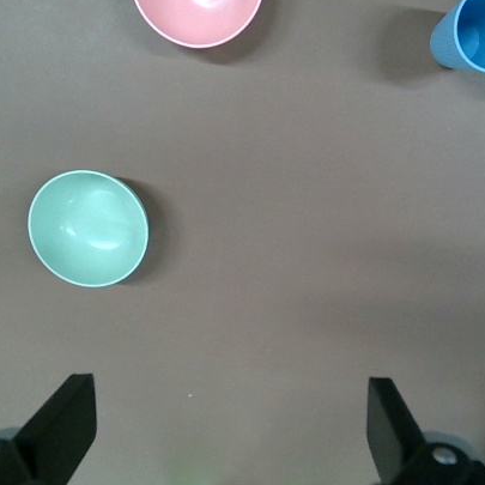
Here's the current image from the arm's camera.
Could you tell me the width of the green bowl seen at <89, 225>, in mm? Roughly 135 mm.
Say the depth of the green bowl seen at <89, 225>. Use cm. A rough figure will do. Roughly 57 cm from the viewpoint.
